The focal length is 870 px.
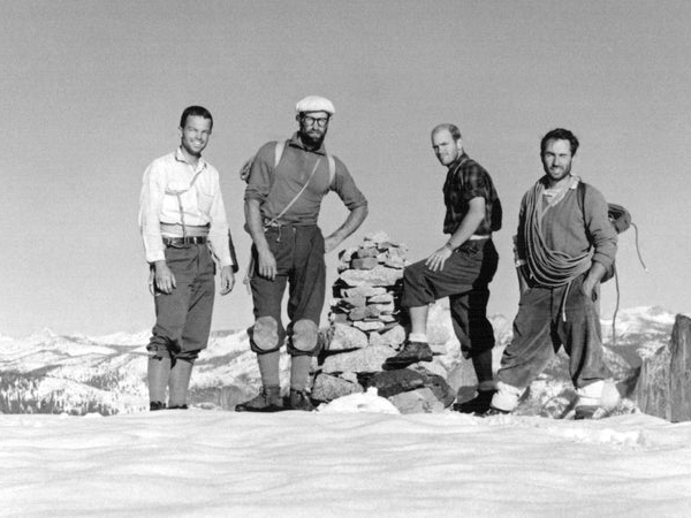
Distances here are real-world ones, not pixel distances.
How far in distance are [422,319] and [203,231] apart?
1.96 meters

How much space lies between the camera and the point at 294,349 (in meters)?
6.92

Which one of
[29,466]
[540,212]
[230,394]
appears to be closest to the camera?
[29,466]

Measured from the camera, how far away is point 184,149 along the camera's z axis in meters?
6.56

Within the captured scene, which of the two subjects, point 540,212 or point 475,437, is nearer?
point 475,437

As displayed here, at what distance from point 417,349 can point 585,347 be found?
166 cm

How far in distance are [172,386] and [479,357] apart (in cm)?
250

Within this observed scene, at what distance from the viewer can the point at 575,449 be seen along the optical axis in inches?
158

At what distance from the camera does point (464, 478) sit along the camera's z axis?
10.6 ft

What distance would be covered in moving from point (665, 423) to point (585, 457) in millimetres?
1881

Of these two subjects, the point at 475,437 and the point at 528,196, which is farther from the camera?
the point at 528,196

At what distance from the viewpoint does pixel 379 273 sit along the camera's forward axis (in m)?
9.09

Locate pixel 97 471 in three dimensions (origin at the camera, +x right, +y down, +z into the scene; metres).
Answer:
(-0.98, 0.84, 3.49)

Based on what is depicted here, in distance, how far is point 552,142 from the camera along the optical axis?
252 inches

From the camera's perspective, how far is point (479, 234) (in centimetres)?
706

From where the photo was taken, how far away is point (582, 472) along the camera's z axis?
3392mm

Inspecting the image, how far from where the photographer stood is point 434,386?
800 cm

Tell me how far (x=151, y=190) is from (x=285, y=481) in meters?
3.60

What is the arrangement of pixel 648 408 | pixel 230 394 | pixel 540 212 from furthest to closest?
1. pixel 648 408
2. pixel 230 394
3. pixel 540 212

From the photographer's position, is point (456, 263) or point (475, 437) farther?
point (456, 263)

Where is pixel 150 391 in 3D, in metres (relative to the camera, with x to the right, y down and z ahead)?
(-1.39, 0.95, 6.26)

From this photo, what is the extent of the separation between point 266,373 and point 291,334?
364 millimetres

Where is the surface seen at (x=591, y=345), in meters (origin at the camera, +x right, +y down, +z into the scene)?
(1.76, 0.62, 6.18)
